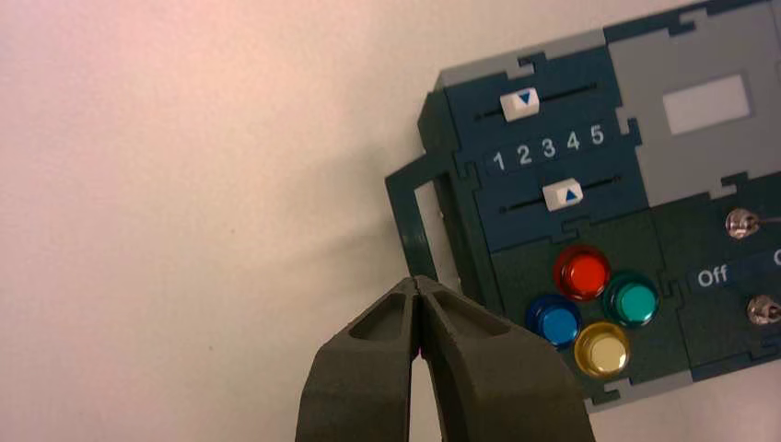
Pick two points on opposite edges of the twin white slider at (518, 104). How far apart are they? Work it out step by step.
Real size ≈ 1.9 cm
Opposite edges: (503, 109), (538, 98)
Size in pixels = √((538 − 503)² + (109 − 98)²) = 37 px
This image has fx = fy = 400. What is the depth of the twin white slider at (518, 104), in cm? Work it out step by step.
Depth = focal length × real size / size in pixels = 400 × 1.9 / 37 = 20.5 cm
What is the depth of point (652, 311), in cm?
22.7
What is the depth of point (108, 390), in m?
0.32
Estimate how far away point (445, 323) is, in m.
0.10
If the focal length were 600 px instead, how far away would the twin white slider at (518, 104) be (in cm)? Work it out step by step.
Depth = focal length × real size / size in pixels = 600 × 1.9 / 37 = 30.8 cm
